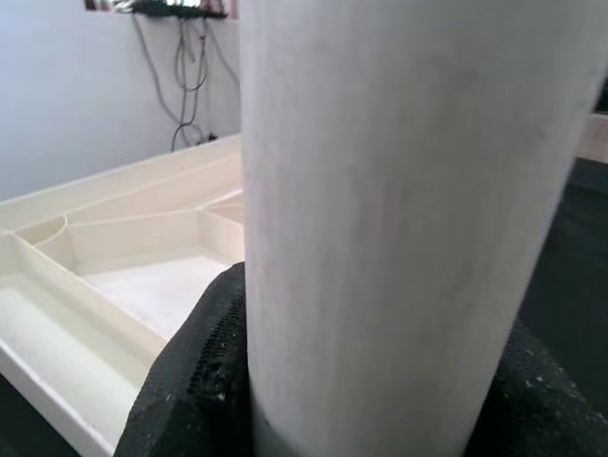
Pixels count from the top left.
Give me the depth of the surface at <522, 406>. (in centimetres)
5.8 centimetres
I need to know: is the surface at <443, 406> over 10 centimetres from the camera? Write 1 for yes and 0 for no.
0
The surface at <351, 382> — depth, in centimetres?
5.4 centimetres
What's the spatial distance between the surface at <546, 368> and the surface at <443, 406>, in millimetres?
19 millimetres
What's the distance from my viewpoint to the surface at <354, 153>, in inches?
2.0 inches
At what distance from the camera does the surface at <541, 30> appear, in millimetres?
42 millimetres
